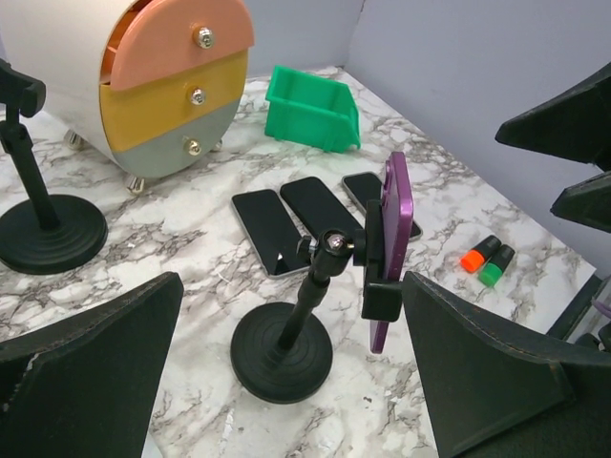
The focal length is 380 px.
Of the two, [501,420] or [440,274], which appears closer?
[501,420]

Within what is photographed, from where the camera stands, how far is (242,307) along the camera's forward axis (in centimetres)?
43.7

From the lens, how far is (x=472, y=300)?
53.5cm

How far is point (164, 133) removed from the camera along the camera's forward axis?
1.504 ft

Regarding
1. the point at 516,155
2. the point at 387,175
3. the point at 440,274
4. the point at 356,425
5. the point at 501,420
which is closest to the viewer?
the point at 501,420

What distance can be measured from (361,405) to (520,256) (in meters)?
0.406

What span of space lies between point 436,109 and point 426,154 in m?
0.126

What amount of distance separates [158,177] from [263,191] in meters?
0.148

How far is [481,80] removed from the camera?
2.368ft

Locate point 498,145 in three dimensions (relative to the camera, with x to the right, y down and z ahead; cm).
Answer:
(37.9, -17.6, 74.0)

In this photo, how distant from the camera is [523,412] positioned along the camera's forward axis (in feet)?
0.219

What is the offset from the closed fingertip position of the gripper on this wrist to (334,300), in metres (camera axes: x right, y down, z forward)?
(0.040, 0.065, 0.327)

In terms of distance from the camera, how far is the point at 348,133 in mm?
649

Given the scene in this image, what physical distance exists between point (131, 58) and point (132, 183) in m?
0.185

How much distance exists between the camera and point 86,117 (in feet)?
1.295

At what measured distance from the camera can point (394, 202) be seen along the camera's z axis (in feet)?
0.707

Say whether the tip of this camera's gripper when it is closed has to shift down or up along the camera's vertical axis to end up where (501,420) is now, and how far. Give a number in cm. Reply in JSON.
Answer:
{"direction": "down", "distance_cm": 1.9}

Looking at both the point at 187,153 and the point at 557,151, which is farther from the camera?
the point at 187,153

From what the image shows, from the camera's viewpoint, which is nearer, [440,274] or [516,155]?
[440,274]

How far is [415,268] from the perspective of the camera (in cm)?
54.7

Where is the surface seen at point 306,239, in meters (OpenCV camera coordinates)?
(-0.001, 0.004, 0.272)

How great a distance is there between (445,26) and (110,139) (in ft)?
2.194

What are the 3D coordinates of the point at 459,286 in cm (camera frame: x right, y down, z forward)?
(22.1, 7.7, 54.6)

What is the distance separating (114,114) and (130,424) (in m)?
0.359

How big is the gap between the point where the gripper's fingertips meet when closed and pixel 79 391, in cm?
8.1

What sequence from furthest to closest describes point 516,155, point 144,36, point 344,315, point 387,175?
point 516,155 > point 344,315 > point 144,36 > point 387,175

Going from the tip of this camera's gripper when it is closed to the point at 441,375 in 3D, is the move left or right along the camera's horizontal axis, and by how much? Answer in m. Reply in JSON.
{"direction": "right", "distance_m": 0.045}
